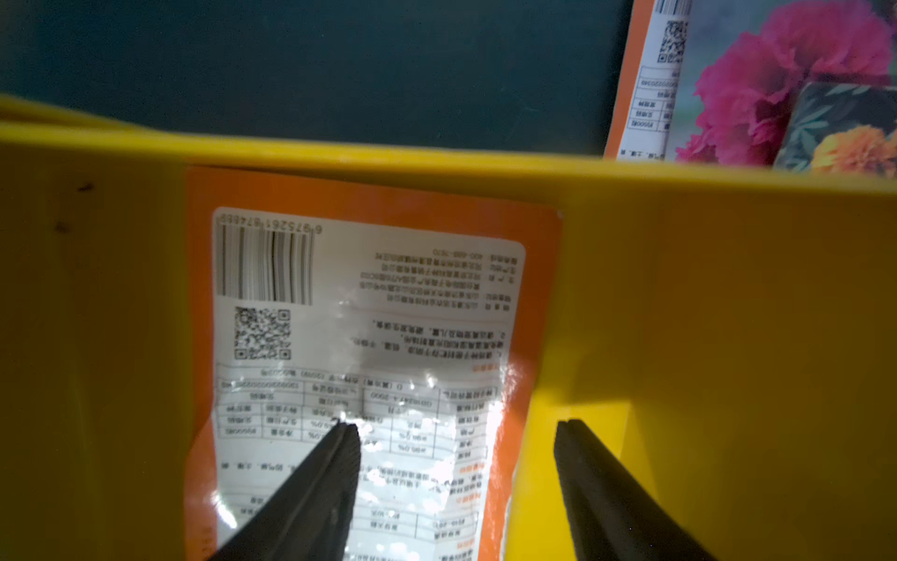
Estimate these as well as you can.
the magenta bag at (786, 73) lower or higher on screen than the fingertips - Higher.
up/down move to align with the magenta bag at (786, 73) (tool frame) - Up: 9.7 cm.
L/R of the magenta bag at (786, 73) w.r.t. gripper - Right.
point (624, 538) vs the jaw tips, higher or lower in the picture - Lower.
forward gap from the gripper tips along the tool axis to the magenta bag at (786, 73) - 9.8 cm.
